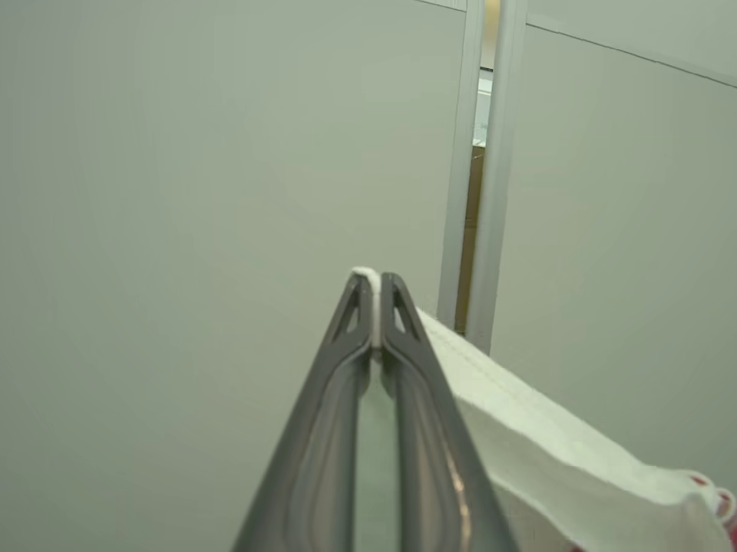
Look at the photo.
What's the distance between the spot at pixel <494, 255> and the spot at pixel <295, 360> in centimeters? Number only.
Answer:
32.4
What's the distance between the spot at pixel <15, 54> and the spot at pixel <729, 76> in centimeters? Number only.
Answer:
110.0
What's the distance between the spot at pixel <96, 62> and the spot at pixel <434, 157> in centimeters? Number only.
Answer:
44.8
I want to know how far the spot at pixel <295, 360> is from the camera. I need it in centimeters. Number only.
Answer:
50.9
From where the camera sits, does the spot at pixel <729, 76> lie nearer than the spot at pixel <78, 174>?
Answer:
no
